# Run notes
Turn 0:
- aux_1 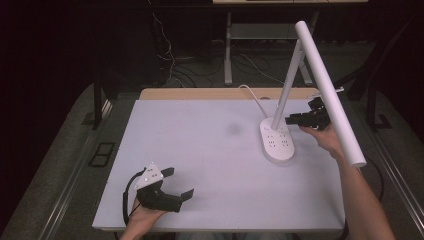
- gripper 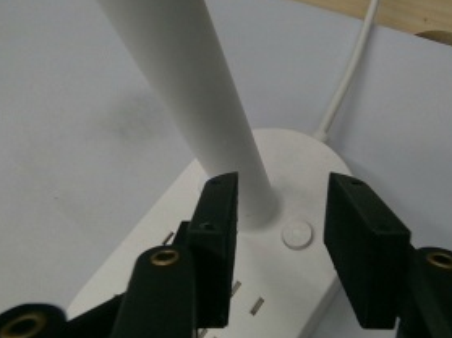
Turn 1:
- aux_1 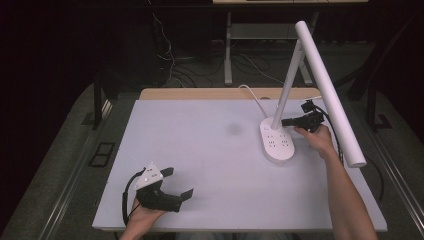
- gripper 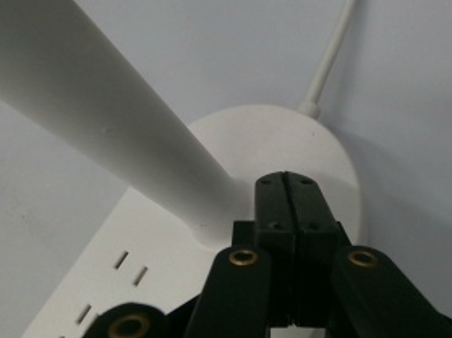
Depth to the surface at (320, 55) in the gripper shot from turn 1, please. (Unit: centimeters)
18.0 cm
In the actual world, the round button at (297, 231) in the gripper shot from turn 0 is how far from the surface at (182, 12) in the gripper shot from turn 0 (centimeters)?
10.8 cm
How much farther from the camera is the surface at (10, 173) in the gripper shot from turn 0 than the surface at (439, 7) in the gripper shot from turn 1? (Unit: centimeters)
11.7 cm
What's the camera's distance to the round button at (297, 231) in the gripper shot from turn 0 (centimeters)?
15.5 cm
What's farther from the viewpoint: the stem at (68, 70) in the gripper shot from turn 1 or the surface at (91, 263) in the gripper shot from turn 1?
the surface at (91, 263) in the gripper shot from turn 1
